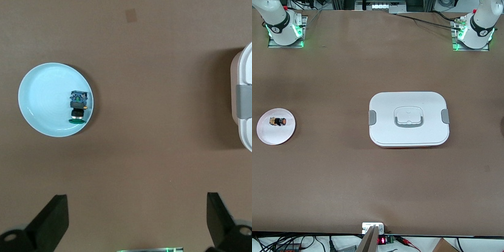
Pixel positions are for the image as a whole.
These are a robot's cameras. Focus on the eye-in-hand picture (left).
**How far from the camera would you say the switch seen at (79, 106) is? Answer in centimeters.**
~56.4 cm

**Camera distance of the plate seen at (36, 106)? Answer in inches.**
~23.3 in

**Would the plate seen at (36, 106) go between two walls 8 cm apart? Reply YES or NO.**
NO

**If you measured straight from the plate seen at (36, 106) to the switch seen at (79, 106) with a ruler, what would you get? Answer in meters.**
~0.122 m

